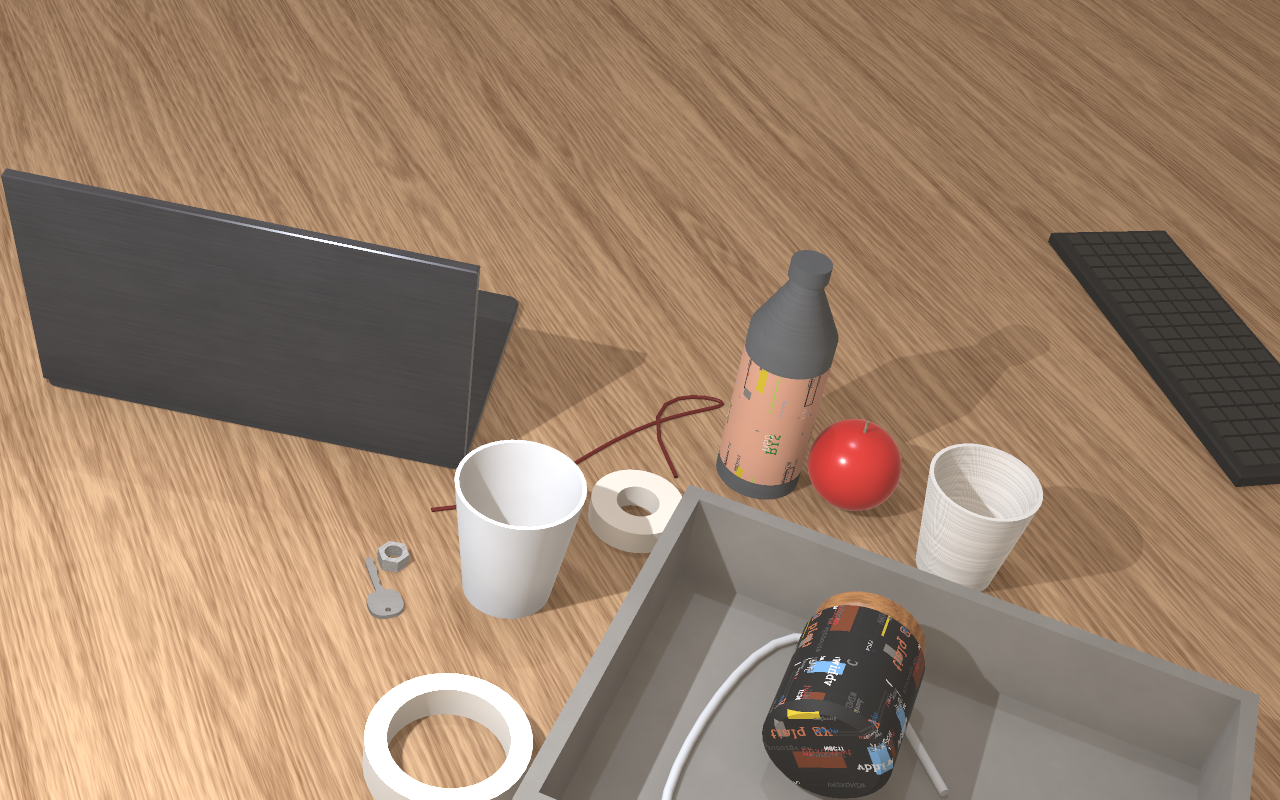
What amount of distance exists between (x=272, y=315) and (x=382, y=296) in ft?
0.288

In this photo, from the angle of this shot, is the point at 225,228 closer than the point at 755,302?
Yes

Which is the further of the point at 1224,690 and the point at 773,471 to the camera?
the point at 773,471

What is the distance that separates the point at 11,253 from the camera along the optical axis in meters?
1.342

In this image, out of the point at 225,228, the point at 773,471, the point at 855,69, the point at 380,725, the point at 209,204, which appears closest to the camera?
the point at 380,725

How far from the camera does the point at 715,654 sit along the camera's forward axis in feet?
3.643

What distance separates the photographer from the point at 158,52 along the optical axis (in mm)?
1631

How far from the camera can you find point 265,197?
4.793ft

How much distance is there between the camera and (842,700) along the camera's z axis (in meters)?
0.982

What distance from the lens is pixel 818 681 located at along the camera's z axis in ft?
3.272

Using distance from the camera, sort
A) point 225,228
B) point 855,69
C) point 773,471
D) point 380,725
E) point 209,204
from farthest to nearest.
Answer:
1. point 855,69
2. point 209,204
3. point 773,471
4. point 225,228
5. point 380,725

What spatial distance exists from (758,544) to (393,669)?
0.263m

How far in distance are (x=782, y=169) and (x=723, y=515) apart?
610 millimetres

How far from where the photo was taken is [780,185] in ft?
5.296

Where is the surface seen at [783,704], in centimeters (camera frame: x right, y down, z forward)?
(8.8, 18.7, 99.6)

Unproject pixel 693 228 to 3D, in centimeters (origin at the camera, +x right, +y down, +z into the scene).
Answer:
(5.0, -16.2, 152.9)

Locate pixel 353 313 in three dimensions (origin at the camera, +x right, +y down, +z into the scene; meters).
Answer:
(-0.197, -0.059, 1.113)

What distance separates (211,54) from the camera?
1644 millimetres

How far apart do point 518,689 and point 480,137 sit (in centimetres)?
70.2

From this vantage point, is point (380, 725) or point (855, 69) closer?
point (380, 725)

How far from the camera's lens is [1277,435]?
1384 mm

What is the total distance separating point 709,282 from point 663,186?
0.159 meters

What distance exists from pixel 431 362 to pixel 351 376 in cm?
6.6
